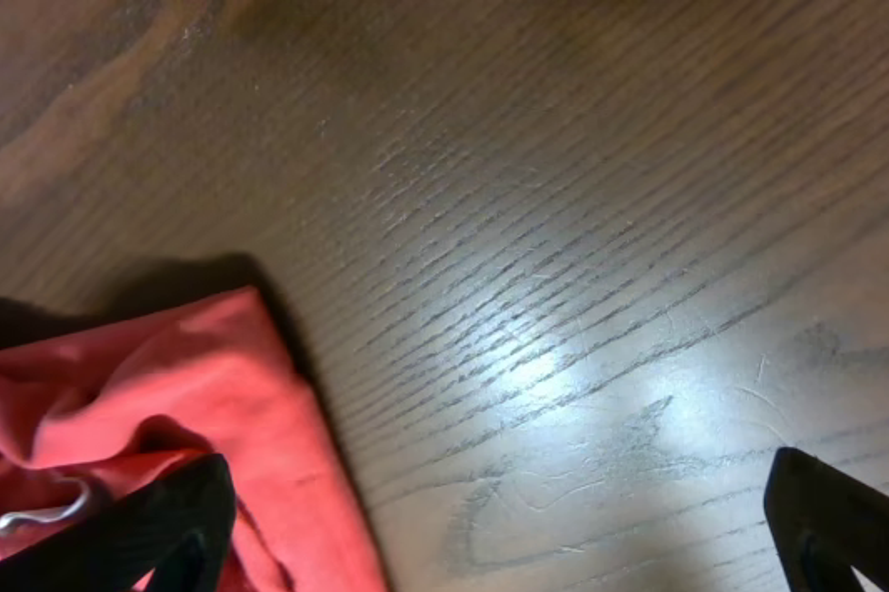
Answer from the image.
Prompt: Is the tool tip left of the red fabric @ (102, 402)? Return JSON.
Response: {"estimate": false}

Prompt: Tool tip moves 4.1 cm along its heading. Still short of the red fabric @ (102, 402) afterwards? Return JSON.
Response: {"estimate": true}

